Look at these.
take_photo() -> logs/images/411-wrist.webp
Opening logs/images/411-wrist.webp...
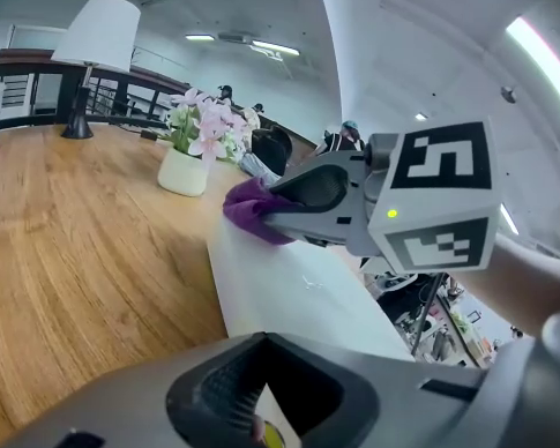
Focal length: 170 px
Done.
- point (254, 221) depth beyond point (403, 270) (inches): 3.2
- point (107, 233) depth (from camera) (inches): 6.1
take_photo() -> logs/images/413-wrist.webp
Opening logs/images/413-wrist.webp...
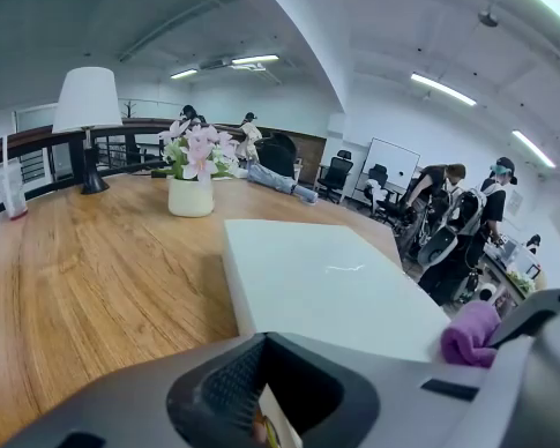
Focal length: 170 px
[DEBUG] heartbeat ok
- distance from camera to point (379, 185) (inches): 143.8
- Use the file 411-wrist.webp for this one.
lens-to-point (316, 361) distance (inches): 2.5
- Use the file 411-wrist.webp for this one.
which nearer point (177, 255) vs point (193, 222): point (177, 255)
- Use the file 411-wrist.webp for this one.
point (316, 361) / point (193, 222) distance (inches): 10.7
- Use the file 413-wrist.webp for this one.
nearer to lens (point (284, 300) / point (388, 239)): point (284, 300)
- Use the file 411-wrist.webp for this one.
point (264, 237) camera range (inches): 7.8
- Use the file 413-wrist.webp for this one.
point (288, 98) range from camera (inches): 160.0
